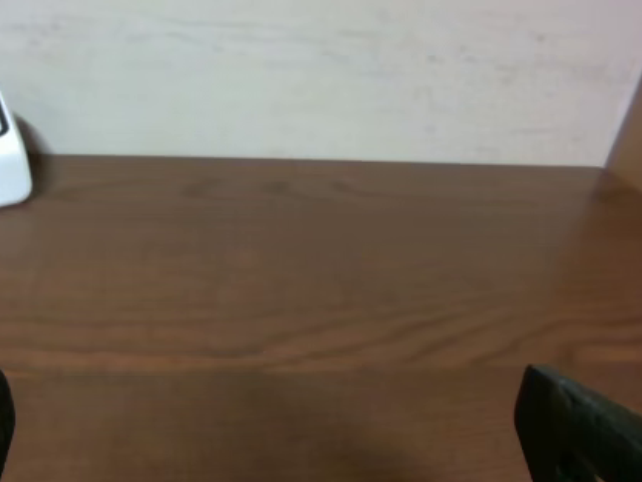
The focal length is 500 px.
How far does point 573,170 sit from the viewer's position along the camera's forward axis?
2.293ft

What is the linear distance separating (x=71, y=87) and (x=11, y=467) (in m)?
0.422

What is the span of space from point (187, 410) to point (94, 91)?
15.86 inches

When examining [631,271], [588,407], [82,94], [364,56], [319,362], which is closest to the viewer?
[588,407]

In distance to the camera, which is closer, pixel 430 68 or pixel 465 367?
pixel 465 367

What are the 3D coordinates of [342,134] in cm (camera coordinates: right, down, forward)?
(2.5, -13.1, 62.0)

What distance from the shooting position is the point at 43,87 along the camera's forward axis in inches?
20.28

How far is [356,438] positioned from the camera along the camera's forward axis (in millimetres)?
286

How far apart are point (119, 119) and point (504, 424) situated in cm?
48.5

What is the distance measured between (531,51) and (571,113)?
0.350ft

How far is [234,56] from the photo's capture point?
0.544 metres

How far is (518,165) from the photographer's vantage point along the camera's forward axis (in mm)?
693

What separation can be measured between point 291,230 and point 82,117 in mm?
285

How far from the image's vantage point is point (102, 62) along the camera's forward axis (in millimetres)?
516

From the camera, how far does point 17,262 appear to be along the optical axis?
375mm

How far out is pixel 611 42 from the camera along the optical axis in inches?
24.91

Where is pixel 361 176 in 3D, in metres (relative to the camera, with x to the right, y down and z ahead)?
(0.045, -0.077, 0.604)

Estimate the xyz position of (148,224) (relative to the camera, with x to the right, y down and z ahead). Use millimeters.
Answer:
(-161, -16, 451)

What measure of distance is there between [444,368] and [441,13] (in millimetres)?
410

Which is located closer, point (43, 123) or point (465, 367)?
point (465, 367)

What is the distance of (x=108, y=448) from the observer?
255 millimetres

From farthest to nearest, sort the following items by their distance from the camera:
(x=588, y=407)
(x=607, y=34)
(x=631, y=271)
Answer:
(x=607, y=34) → (x=631, y=271) → (x=588, y=407)

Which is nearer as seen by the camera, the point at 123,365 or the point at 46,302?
the point at 123,365
